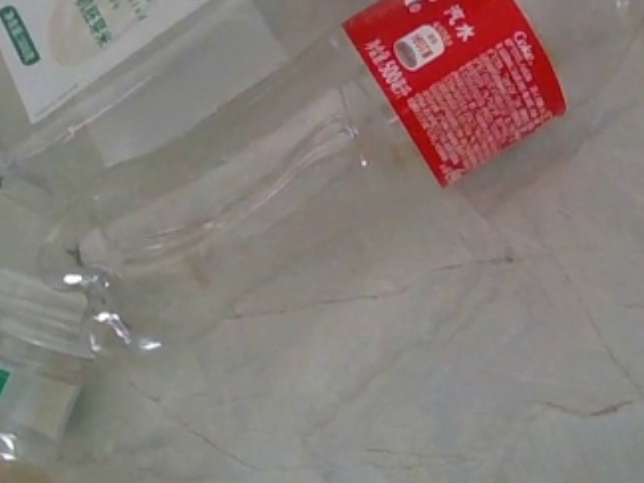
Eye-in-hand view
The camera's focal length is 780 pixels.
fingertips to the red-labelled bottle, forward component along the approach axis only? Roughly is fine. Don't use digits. fourteen centimetres
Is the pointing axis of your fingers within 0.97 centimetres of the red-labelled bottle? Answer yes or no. no
